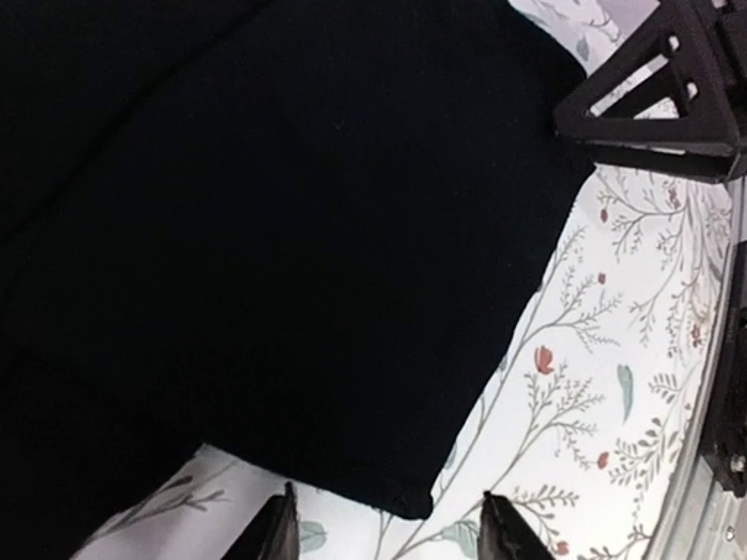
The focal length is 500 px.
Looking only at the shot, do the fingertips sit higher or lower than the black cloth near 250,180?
lower
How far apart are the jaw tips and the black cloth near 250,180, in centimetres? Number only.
10.1
